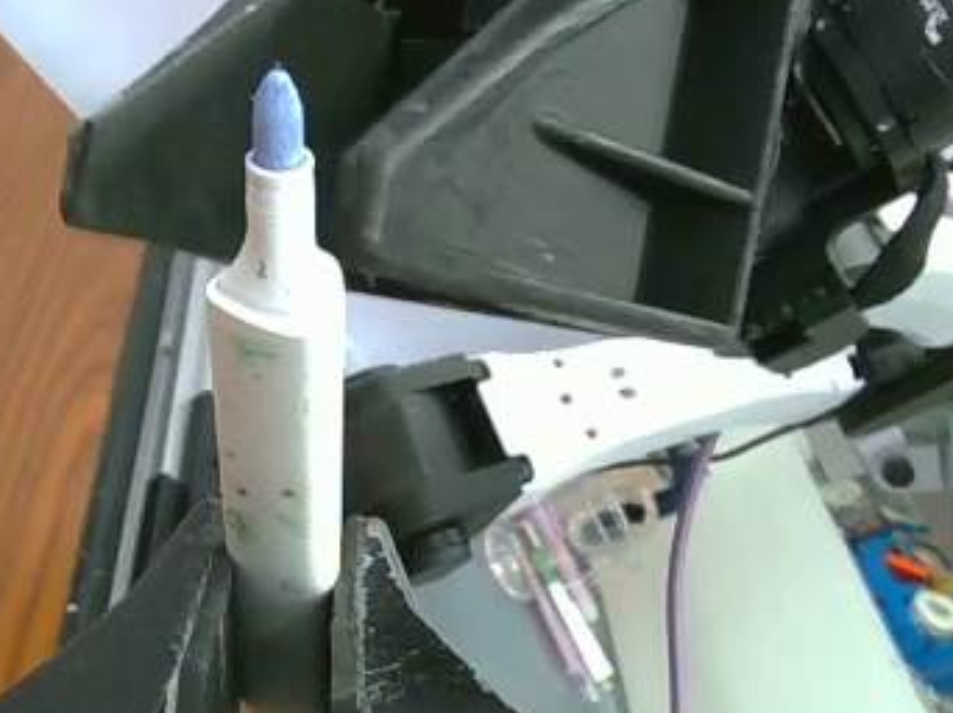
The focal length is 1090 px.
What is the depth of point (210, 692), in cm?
10.6
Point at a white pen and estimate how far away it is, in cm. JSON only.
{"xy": [274, 310], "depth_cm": 9.6}
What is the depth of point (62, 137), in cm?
60.0
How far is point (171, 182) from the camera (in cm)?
15.0
